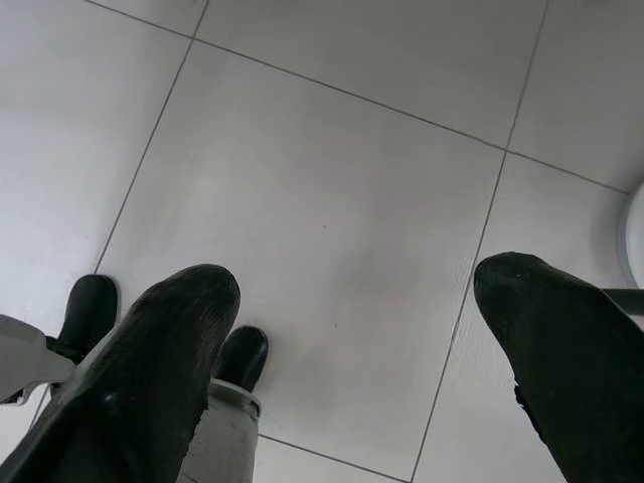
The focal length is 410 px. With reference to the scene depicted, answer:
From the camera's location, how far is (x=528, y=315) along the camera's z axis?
0.080 meters

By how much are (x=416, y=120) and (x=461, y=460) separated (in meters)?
0.566

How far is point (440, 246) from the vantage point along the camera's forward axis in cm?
67.8

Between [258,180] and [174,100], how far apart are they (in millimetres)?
199

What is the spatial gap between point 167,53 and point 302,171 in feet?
1.021

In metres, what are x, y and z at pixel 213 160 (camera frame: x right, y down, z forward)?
(-0.178, -0.121, 0.675)

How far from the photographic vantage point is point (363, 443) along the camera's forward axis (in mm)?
622

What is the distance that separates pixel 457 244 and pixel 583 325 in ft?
2.102

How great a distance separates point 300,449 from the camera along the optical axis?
2.045 ft

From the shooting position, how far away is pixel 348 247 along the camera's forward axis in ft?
2.187

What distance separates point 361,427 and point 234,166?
1.507ft

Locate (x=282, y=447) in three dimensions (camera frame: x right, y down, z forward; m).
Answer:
(-0.061, 0.327, 0.622)

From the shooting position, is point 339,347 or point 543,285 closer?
point 543,285

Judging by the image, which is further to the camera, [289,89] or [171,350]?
[289,89]

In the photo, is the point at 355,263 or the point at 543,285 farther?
the point at 355,263

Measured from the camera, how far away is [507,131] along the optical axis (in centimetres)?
73.0

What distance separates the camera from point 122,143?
2.198 feet

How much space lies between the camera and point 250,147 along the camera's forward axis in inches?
26.92

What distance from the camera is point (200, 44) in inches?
28.11

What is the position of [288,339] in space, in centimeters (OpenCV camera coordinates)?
(-5.2, 16.4, 63.4)

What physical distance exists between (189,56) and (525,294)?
75.1 cm
